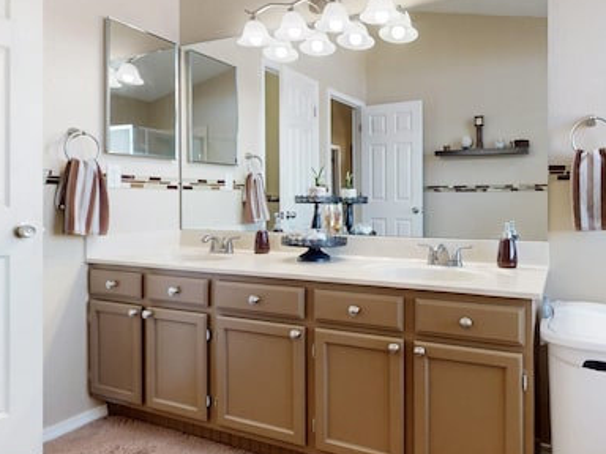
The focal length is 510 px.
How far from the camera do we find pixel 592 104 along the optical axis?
201cm

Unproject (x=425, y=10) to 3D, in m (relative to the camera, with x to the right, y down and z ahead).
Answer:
(0.56, -0.99, 2.30)

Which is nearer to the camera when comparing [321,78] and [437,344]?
[437,344]

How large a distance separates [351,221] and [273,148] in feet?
1.94

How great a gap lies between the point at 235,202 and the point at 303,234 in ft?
1.73

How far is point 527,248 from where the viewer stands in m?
2.15

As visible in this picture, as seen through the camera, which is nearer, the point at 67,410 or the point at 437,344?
the point at 437,344

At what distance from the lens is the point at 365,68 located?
2431 mm

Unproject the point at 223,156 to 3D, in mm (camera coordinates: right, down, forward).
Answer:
(-457, -404, 2871)

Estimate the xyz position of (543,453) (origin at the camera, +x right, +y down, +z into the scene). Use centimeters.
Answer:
(95, 89, 211)

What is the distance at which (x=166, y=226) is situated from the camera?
2861mm

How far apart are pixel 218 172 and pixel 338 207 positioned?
77cm

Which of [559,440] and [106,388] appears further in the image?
[106,388]

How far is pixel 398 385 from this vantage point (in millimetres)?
1801

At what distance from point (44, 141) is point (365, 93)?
1498 mm

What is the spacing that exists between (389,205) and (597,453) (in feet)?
4.02

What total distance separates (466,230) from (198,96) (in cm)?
166

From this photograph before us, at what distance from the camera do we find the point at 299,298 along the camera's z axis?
1958 mm

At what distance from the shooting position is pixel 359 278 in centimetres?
186

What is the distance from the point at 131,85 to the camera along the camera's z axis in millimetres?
2632

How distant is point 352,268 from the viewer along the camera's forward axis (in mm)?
2098
